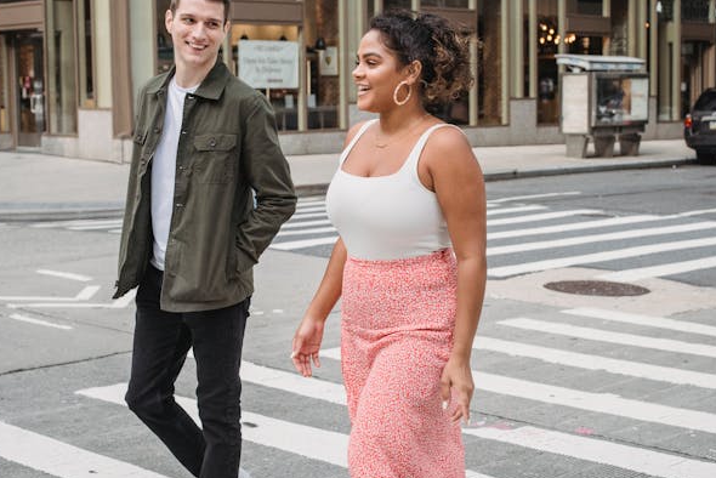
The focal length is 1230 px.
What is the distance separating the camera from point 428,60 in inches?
146

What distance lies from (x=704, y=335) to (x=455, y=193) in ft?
19.0

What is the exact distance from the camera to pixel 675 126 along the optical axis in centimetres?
3790

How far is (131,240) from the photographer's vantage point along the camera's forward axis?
453 cm

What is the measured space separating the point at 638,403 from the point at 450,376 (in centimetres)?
356

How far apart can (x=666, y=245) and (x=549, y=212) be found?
3650 millimetres

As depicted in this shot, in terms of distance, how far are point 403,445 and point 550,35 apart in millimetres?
31125

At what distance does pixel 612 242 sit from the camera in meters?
14.0

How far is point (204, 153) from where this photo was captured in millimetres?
4428

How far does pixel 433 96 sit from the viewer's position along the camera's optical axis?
147 inches

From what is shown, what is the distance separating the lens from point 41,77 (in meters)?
28.3

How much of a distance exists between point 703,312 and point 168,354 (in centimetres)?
623

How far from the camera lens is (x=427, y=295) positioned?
12.1 ft

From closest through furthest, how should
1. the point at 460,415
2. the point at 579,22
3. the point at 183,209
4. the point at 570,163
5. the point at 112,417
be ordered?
the point at 460,415
the point at 183,209
the point at 112,417
the point at 570,163
the point at 579,22

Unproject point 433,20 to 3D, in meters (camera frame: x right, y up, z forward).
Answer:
(0.23, 0.67, 3.77)

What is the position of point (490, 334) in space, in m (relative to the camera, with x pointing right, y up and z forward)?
(0.96, -0.69, 8.91)

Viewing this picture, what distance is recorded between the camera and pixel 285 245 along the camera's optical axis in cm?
1396

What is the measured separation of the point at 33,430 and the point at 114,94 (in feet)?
65.2

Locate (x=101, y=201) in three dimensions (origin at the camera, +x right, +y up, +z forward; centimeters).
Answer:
(-396, 57, 1906)

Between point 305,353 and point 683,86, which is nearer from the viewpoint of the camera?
point 305,353

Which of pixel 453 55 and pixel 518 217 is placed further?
pixel 518 217

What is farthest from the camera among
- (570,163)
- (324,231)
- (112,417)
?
(570,163)

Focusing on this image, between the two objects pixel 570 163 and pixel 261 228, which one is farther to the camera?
pixel 570 163
